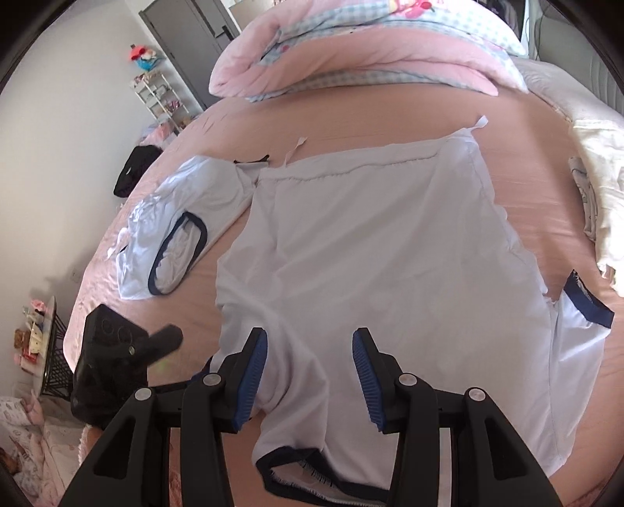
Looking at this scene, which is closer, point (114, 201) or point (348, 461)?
point (348, 461)

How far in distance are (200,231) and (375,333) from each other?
311 millimetres

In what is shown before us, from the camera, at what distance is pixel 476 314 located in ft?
0.568

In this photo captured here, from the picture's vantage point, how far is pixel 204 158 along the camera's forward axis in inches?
19.99

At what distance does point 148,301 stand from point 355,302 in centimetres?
33.7

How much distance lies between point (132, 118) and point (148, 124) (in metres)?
0.186

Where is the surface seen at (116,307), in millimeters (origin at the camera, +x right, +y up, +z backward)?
(-399, -75, -367)

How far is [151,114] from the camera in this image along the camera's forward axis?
59.14 inches

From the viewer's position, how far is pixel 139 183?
710 millimetres

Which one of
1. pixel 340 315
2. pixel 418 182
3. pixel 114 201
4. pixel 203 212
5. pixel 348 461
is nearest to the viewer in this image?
pixel 348 461

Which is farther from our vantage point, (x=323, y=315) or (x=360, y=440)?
(x=323, y=315)

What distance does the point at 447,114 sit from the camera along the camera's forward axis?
1.116 ft

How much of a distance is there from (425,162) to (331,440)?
34.9 cm

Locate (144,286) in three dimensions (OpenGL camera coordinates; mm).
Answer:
(-297, -28, -350)

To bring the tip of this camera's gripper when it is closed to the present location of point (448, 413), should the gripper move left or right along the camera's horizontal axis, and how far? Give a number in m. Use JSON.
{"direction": "right", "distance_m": 0.044}

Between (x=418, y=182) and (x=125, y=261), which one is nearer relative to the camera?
(x=418, y=182)

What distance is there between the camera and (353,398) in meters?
0.177

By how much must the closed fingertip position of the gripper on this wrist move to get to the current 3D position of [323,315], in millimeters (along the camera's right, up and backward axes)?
(10, -6, -96)

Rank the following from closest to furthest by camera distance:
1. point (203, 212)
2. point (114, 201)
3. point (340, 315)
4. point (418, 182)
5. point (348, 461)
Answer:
1. point (348, 461)
2. point (340, 315)
3. point (418, 182)
4. point (203, 212)
5. point (114, 201)

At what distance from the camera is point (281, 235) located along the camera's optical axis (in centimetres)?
29.8

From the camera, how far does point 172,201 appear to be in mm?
445

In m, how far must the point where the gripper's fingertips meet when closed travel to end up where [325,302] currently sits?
0.103

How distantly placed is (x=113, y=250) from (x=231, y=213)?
432 millimetres

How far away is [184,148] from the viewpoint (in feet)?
2.309

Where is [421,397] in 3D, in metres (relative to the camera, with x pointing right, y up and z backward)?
(0.035, -0.040, -0.063)

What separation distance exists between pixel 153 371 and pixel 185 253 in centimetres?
19.0

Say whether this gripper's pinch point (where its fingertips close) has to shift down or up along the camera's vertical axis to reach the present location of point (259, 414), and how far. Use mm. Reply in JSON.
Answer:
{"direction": "down", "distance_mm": 99}
